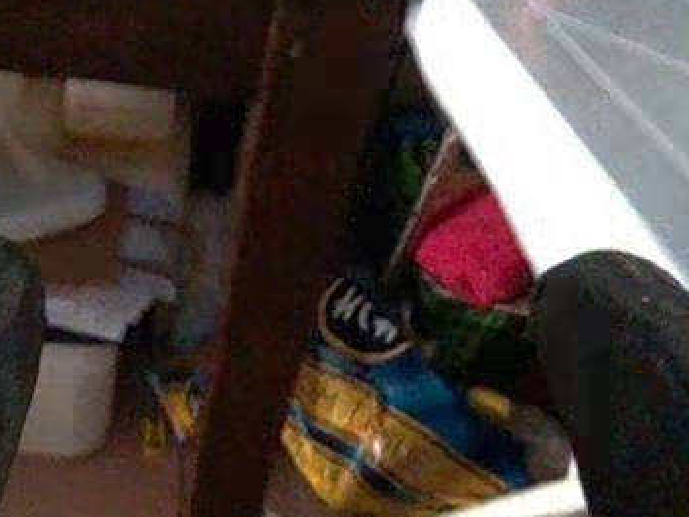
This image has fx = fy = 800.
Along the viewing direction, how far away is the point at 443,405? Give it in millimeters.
813 mm
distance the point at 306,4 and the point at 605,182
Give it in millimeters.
196 mm
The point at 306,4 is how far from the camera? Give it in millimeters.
375 mm
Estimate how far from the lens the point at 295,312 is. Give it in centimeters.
51.0 cm
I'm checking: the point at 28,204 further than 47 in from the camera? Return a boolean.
false
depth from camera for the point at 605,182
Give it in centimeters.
23.1 cm
